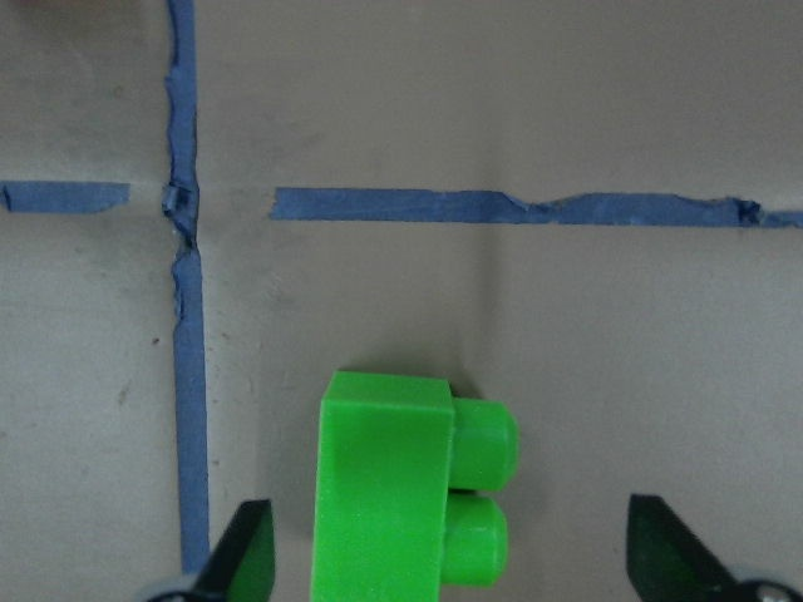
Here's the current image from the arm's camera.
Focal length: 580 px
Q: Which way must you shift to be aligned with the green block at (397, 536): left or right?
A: It's left for the green block at (397, 536).
